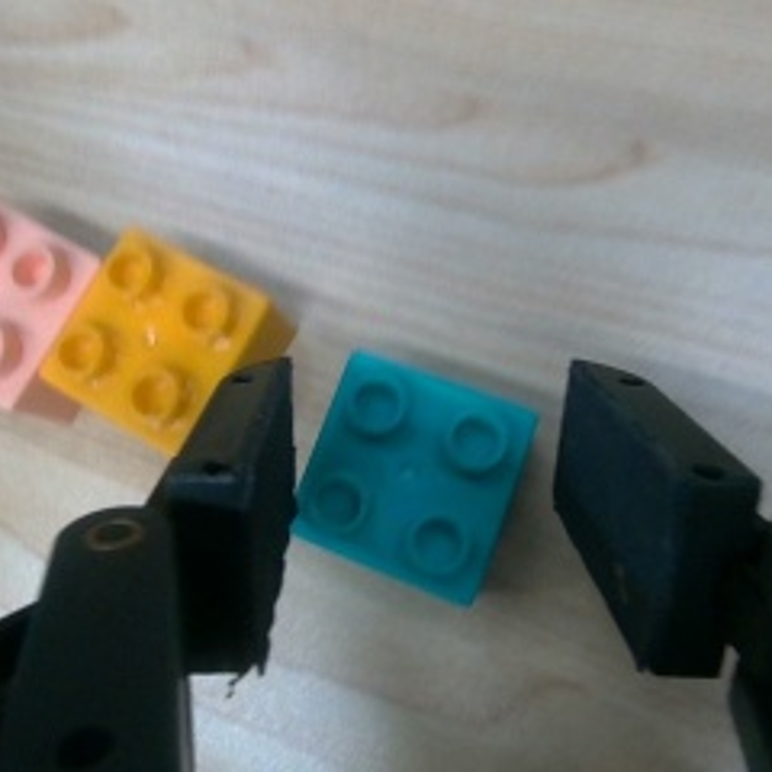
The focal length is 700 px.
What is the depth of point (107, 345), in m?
0.119
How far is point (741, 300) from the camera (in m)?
0.124
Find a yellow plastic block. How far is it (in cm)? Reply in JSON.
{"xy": [162, 342], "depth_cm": 12.0}
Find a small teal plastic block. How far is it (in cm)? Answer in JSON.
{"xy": [416, 477], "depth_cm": 11.3}
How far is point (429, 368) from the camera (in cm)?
13.1
